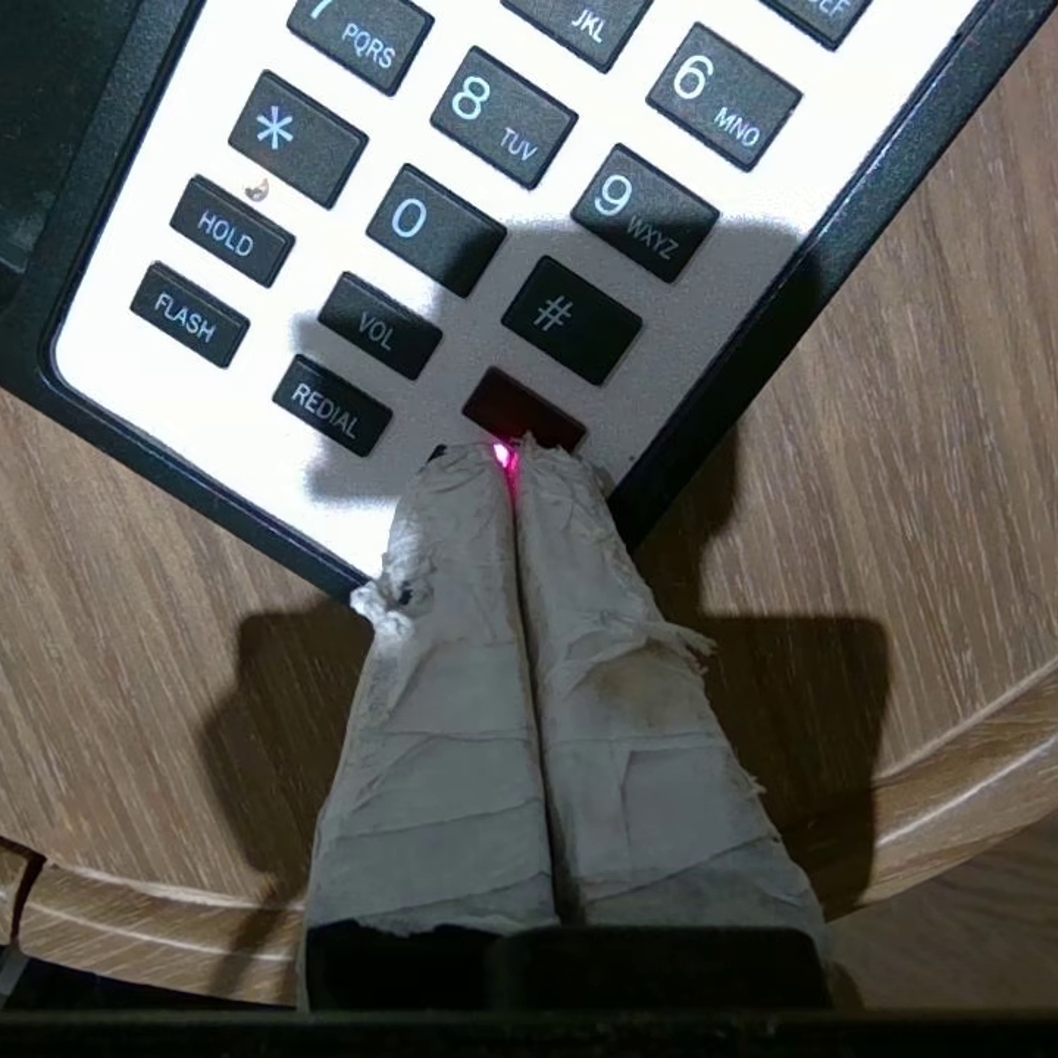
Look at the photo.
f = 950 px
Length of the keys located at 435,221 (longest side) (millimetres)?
Roughly 15 mm at its longest.
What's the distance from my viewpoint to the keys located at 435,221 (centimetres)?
It's about 11.5 cm away.
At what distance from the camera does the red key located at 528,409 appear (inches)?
About 4.8 in.
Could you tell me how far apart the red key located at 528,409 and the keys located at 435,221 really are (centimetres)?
Around 2.6 cm.
